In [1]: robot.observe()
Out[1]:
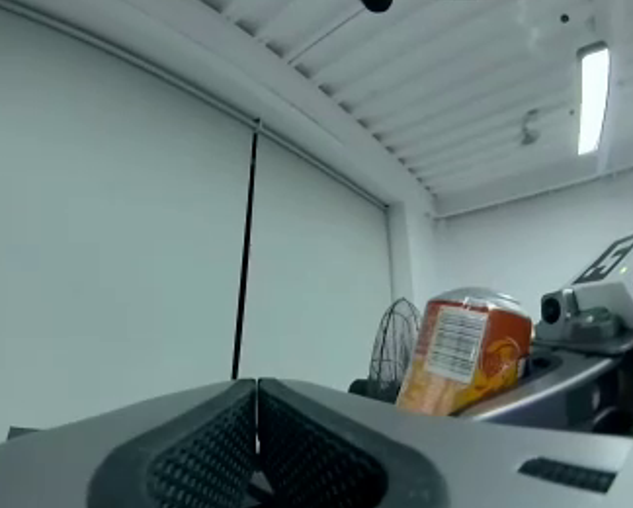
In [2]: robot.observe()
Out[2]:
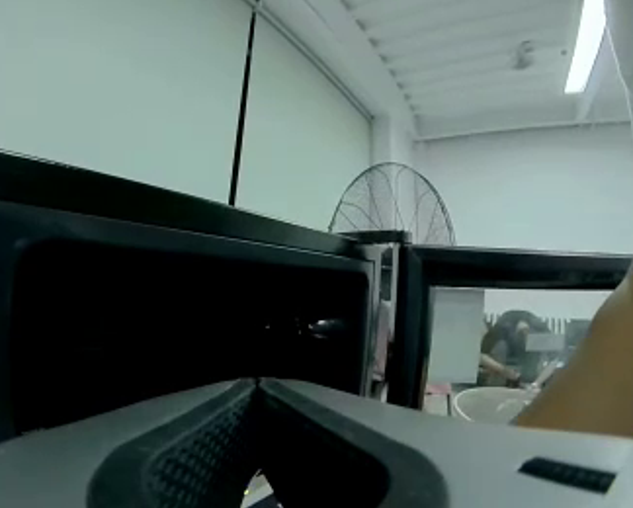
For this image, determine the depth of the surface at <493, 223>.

325 centimetres.

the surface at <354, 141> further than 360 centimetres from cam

No.

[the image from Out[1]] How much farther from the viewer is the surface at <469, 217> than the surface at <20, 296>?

288 centimetres.

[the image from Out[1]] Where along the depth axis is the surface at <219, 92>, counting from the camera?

155 centimetres.

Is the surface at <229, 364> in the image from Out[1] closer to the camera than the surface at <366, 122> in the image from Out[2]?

Yes.

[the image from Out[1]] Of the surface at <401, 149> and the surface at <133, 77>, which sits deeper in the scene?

The surface at <401, 149>.

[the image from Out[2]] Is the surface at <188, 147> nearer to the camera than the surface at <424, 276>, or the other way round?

The surface at <424, 276>.

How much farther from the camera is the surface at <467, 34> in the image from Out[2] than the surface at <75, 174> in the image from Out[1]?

111 centimetres.

